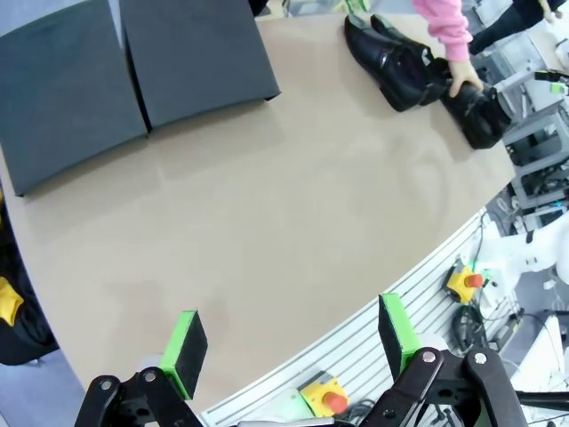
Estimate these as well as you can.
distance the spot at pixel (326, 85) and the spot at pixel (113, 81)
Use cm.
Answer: 40.9
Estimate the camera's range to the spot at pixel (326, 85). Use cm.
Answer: 61.5
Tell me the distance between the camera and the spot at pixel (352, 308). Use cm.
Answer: 53.8
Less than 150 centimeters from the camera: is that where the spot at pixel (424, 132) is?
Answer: yes
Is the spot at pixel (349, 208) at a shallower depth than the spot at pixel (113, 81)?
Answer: no
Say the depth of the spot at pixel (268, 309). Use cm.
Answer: 48.7
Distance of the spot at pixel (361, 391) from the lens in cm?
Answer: 65.9
